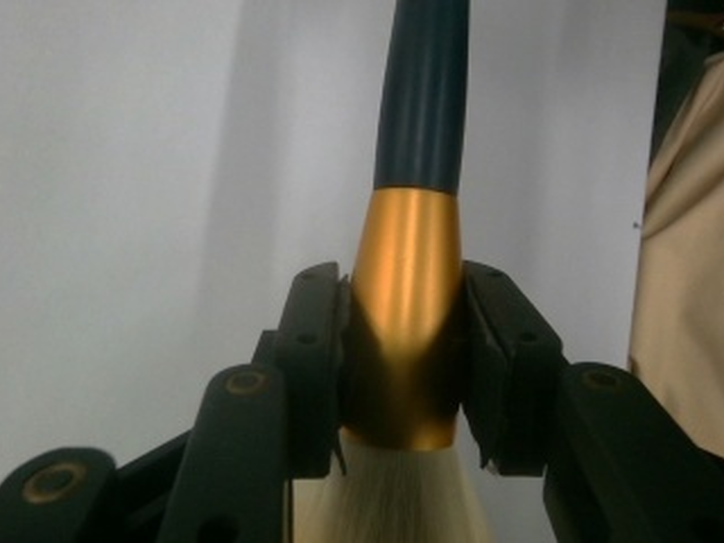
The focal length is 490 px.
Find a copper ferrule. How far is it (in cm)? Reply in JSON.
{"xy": [401, 381], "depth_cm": 8.0}
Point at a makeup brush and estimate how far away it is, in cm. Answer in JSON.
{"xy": [401, 501], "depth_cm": 7.8}
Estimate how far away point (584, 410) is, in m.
0.062
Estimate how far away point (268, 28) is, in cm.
15.9
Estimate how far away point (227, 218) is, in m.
0.150
